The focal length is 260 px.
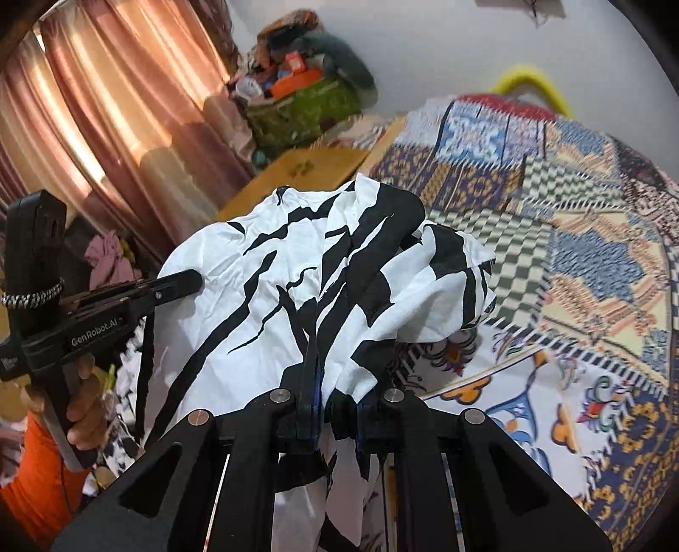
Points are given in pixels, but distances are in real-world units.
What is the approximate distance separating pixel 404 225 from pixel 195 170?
5.204ft

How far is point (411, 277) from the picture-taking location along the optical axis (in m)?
0.100

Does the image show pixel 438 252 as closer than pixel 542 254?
Yes

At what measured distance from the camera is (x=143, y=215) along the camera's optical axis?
1198mm

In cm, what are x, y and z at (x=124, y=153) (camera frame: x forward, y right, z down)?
(96.6, -113.3, -70.2)

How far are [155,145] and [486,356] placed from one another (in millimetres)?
1674

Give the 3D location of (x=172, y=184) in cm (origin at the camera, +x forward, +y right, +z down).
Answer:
(123.2, -91.5, -56.2)

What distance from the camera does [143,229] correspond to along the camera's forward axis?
4.065ft

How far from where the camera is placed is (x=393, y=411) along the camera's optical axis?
2.72 inches

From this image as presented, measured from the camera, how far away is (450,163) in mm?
412

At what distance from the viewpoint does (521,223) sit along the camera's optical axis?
27.0cm

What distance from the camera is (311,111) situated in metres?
1.166

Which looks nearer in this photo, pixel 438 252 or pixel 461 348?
pixel 438 252

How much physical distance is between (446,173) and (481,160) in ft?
0.241

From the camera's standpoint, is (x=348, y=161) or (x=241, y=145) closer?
(x=348, y=161)

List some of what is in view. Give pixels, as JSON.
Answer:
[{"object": "patchwork bed", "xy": [594, 263]}]

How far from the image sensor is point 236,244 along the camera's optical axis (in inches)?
7.58
